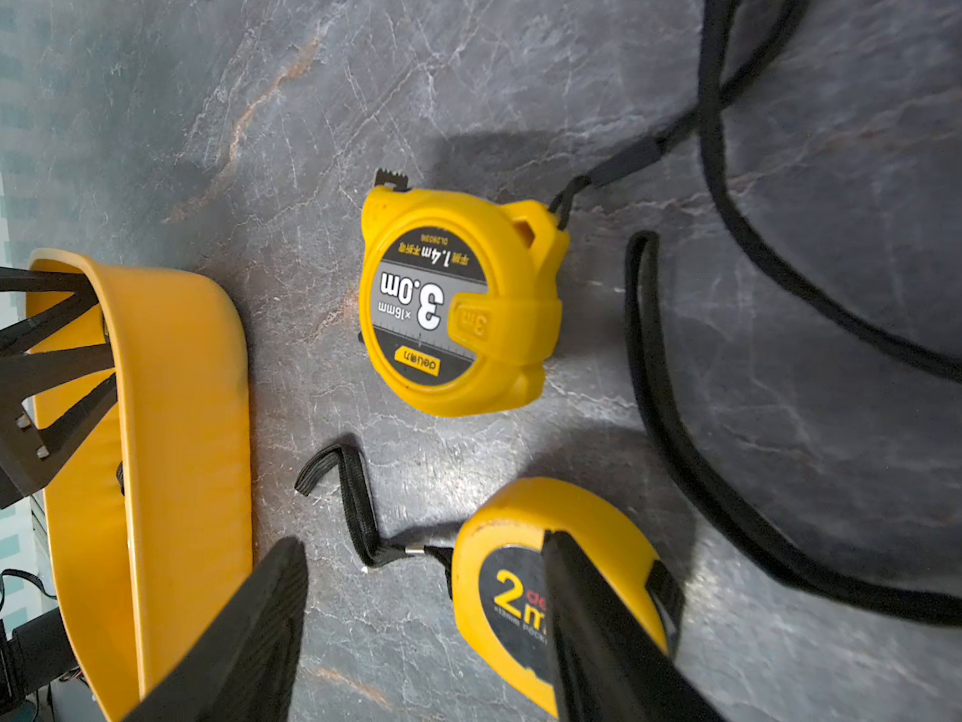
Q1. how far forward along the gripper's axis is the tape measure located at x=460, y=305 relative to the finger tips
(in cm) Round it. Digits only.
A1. 4

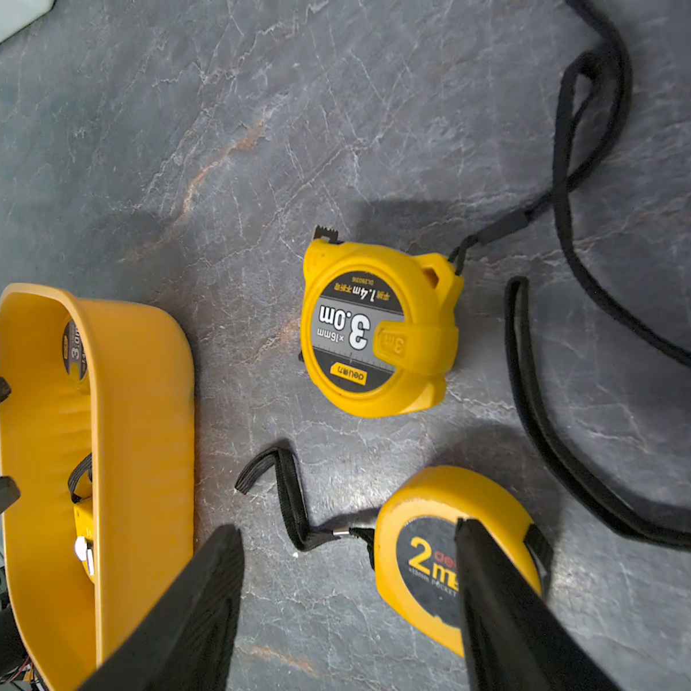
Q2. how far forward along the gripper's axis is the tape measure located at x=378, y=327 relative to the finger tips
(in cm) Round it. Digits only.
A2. 6

